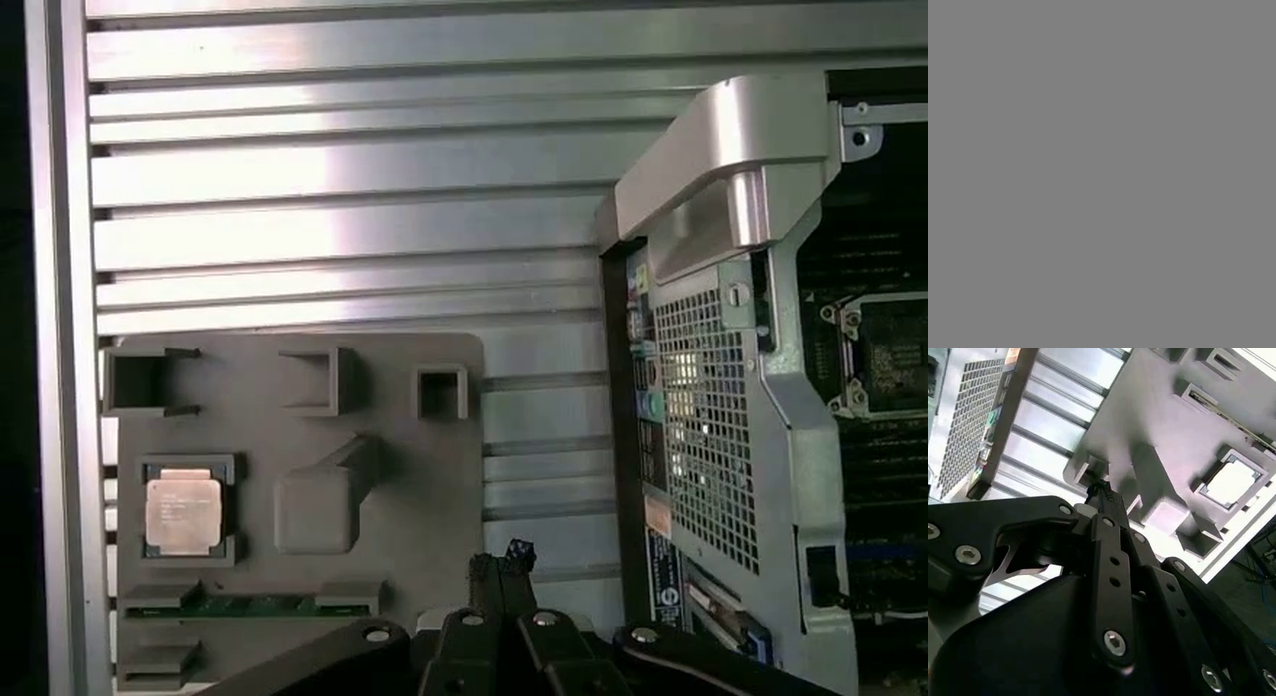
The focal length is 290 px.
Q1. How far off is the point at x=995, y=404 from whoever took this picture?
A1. 26.6 cm.

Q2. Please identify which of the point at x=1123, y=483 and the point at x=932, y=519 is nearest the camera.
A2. The point at x=932, y=519.

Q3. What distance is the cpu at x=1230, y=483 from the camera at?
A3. 34.0 cm.

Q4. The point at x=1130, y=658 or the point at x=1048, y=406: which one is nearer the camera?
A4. The point at x=1130, y=658.

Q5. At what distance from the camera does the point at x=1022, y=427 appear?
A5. 32.3 cm.

